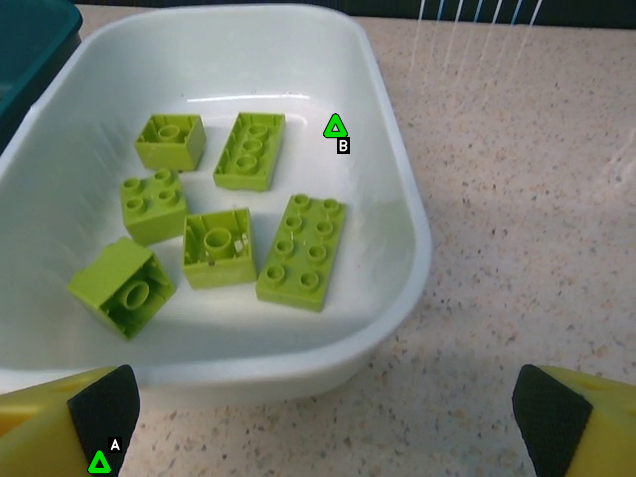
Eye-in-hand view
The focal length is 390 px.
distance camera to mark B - 27 cm
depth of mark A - 8 cm
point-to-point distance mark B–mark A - 23 cm
